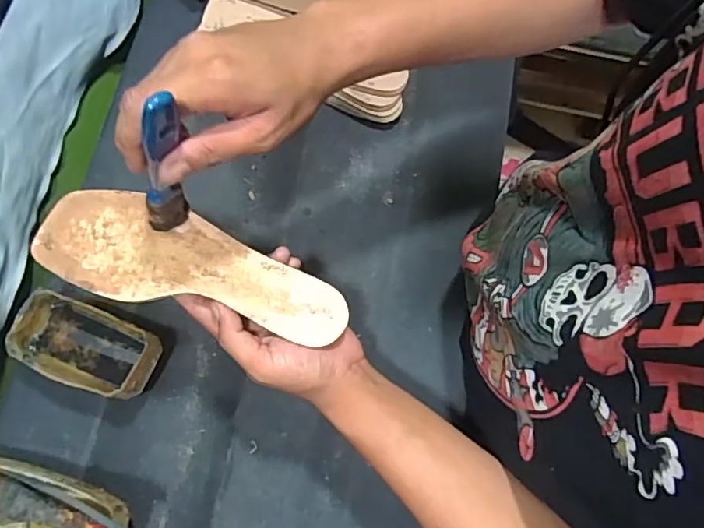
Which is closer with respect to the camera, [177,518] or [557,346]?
[557,346]

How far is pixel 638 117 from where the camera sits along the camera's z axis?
0.280 metres

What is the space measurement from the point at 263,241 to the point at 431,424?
1.001 feet

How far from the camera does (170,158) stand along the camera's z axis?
29.6 cm

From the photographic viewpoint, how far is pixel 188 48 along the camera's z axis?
0.944 feet

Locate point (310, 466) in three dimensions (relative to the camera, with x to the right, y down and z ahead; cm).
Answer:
(-4.3, 20.7, 54.7)

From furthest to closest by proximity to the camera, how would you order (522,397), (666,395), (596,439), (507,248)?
1. (507,248)
2. (522,397)
3. (596,439)
4. (666,395)

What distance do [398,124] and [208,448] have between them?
1.413 ft

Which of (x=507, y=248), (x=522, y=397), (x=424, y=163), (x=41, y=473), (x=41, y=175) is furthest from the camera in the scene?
(x=41, y=175)

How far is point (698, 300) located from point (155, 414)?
0.516 meters

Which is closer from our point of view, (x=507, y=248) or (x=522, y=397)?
(x=522, y=397)

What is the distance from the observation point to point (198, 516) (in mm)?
545

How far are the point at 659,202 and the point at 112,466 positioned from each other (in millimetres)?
539

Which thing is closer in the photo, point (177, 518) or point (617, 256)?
point (617, 256)

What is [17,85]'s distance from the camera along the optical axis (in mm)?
752

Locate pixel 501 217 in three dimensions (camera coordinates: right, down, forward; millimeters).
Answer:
(119, -37, 433)

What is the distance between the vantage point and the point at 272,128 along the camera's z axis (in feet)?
1.032

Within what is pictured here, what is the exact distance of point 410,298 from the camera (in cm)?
59.5

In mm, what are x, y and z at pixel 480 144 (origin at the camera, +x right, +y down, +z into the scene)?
(151, -142, 642)

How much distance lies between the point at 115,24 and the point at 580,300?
91.8cm

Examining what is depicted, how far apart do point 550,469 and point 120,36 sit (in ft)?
3.146

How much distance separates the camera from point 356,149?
2.095 feet

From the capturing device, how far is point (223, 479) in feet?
1.757
